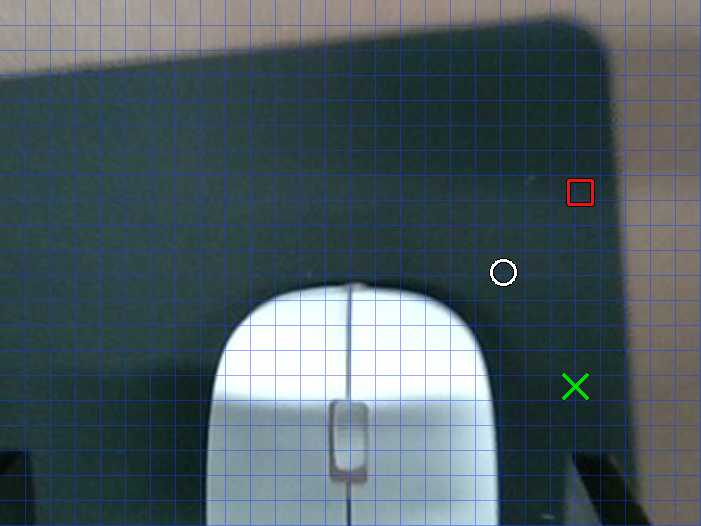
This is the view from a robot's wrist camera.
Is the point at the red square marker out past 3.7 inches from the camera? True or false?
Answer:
true
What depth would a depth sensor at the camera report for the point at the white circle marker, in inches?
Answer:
7.5 inches
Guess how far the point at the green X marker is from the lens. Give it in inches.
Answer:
7.7 inches
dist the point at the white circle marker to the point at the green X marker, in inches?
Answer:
1.2 inches
